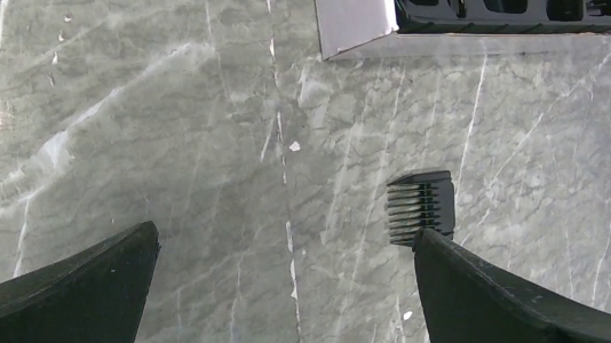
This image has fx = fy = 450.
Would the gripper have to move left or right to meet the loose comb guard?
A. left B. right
B.
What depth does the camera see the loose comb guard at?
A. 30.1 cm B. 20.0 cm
A.
